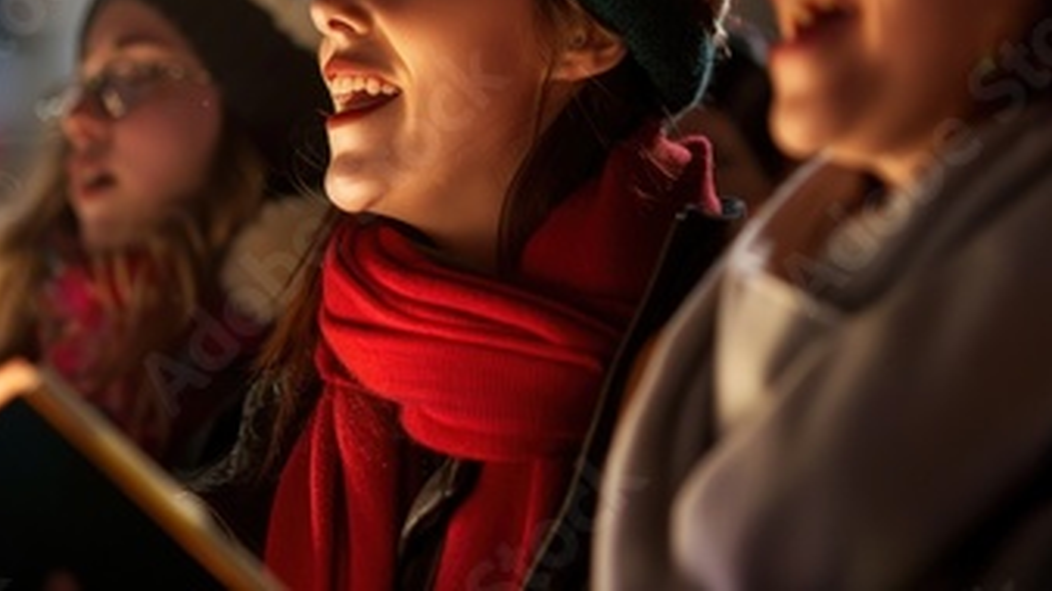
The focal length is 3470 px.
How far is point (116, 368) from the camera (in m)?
2.61
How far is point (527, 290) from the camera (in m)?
2.00
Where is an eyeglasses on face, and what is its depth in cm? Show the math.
Position in the image: (119, 88)
Endpoints: (38, 110), (203, 73)
Apparent span = sqrt((203 - 38)^2 + (110 - 73)^2) = 169 px
Real span ≈ 12.6 cm
Distance = focal length * real span / apparent span = 3470 * 12.6 / 169 = 258.7 cm
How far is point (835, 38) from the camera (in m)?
1.75
